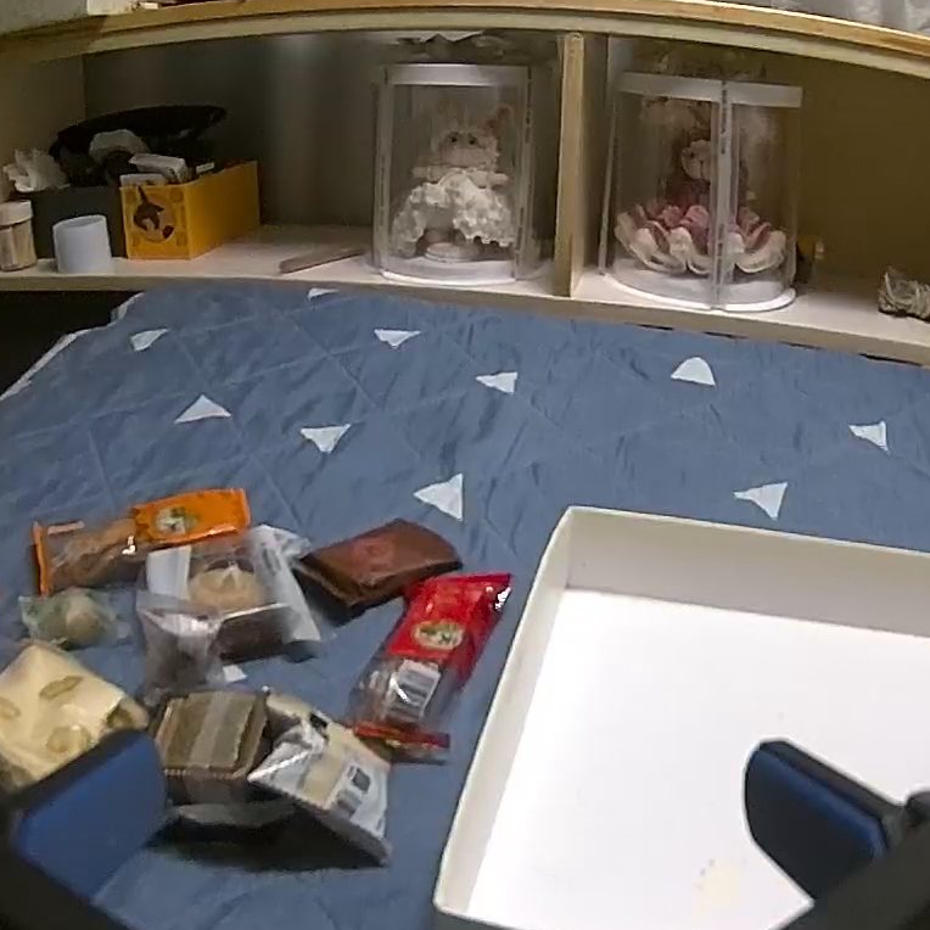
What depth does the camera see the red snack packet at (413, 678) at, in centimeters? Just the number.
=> 41.0
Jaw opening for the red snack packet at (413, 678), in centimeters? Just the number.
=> 4.2
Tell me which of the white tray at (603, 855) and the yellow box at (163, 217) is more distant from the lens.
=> yellow box
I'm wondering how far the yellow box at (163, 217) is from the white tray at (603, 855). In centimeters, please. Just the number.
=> 85.4
